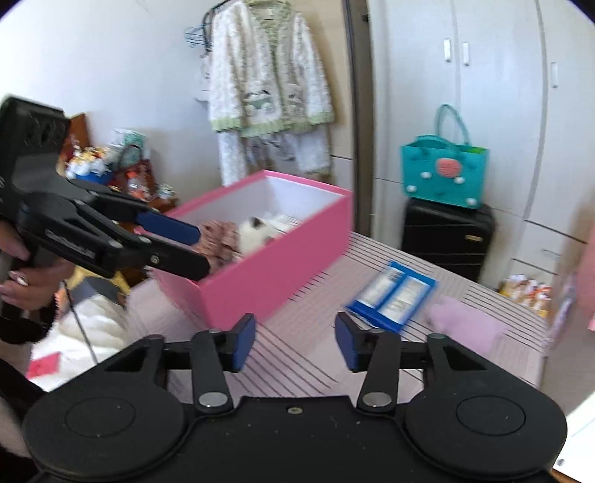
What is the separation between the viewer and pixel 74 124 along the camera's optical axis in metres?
0.935

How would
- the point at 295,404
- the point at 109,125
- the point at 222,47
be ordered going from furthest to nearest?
the point at 109,125 > the point at 222,47 > the point at 295,404

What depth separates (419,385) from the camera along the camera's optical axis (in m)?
0.265

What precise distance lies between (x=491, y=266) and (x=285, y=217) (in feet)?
3.311

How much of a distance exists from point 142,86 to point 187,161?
559mm

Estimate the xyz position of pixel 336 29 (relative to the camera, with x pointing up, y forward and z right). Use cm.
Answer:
(107.2, 96.5, 20.0)

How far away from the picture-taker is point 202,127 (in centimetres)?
149.8

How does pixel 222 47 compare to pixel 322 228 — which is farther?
pixel 222 47

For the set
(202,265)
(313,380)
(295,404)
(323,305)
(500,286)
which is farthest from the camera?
(500,286)

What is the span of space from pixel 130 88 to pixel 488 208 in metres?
1.787

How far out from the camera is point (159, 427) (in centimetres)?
4.4

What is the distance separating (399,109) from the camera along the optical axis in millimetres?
945

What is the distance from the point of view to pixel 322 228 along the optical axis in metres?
0.399

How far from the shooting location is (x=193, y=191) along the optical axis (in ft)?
5.336

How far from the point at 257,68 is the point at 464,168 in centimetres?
86.8

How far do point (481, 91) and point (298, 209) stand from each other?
2.808 ft

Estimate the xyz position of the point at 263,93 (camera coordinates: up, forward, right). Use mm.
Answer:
(664, 978, -123)

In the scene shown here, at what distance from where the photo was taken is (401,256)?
1.503ft

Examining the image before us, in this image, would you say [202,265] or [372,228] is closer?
[202,265]

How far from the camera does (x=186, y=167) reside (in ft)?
5.037

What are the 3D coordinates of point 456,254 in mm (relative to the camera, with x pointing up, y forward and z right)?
(13, 878, 585)

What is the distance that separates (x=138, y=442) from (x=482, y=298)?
1.492 ft

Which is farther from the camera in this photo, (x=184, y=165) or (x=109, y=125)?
(x=184, y=165)
